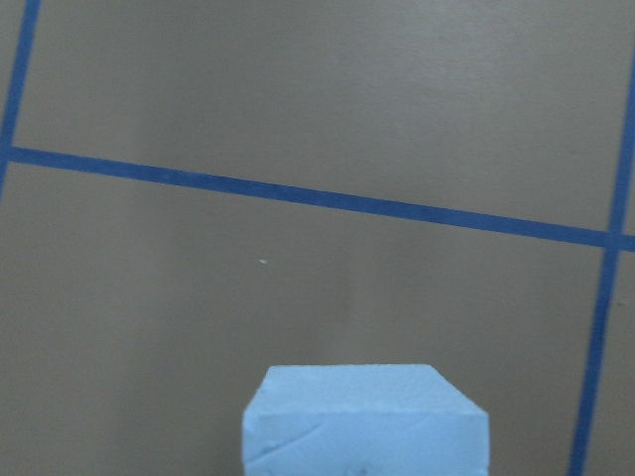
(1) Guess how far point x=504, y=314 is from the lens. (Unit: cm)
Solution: Approximately 28.6 cm.
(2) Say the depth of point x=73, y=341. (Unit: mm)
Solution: Approximately 286 mm.
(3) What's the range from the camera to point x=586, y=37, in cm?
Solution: Approximately 30.0 cm.
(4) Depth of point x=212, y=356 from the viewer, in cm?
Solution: Approximately 28.5 cm.
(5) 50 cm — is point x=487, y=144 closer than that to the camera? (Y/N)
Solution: Y.
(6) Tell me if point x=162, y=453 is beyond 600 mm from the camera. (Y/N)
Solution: N.
